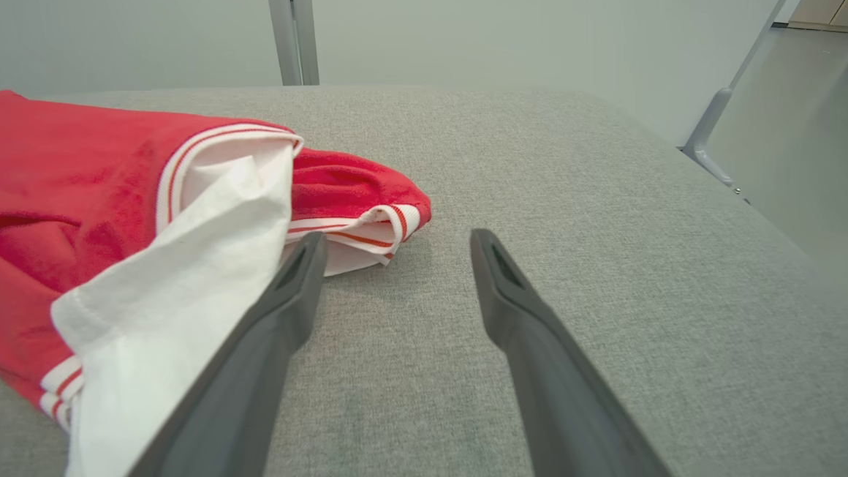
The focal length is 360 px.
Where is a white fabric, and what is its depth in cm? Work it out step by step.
Pixel: (146, 320)
Endpoints: (71, 413), (278, 137)
Size in pixels = √((278 − 71)² + (413 − 137)²) = 345 px
Real size ≈ 11.9 cm
Distance = focal length × real size ÷ size in pixels = 360 × 11.9 ÷ 345 = 12.4 cm
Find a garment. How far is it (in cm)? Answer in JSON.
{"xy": [58, 183], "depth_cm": 20.7}
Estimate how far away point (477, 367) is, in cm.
16.5
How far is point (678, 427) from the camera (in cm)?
14.9
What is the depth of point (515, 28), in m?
0.71
